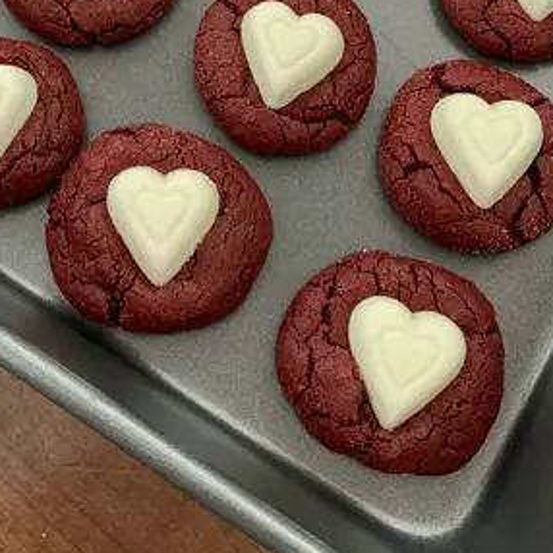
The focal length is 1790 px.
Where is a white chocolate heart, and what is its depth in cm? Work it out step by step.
Position in the image: (403, 356)
Opposite edges: (383, 296), (420, 410)
Apparent size = √((420 − 383)² + (410 − 296)²) = 120 px
Actual size ≈ 3.3 cm
Depth = focal length × actual size / apparent size = 1790 × 3.3 / 120 = 49.2 cm
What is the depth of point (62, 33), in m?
0.571
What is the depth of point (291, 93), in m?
0.548
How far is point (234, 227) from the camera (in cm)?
52.8
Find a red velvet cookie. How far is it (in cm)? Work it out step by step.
Position in the image: (376, 343)
Opposite edges: (298, 292), (486, 436)
Apparent size = √((486 − 298)² + (436 − 292)²) = 237 px
Actual size ≈ 6.7 cm
Depth = focal length × actual size / apparent size = 1790 × 6.7 / 237 = 50.6 cm
